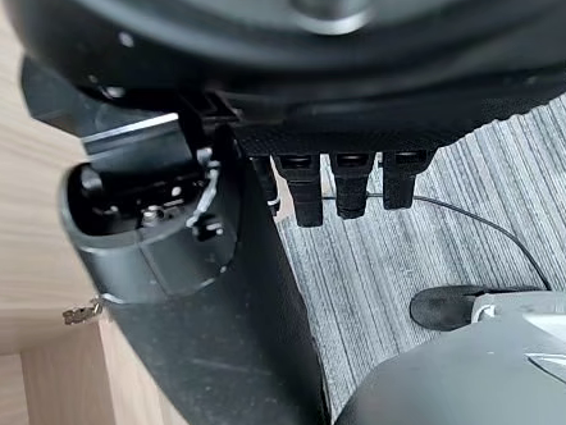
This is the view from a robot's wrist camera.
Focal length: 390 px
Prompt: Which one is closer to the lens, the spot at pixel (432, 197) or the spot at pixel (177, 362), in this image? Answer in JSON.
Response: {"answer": "spot at pixel (177, 362)"}

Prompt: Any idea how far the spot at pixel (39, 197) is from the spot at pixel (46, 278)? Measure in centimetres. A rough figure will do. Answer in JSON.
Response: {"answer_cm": 17}

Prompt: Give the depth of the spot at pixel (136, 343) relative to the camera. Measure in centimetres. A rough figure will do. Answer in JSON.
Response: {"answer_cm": 7}

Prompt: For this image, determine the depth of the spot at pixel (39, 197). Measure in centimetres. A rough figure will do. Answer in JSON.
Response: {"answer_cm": 37}

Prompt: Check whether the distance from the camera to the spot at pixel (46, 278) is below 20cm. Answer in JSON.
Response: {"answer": false}

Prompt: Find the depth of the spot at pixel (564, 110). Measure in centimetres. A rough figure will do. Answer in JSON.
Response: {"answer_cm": 53}

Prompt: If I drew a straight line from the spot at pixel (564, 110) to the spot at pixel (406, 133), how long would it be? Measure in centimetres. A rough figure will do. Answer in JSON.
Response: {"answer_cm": 60}

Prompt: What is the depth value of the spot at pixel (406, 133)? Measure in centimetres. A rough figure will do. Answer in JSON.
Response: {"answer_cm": 8}

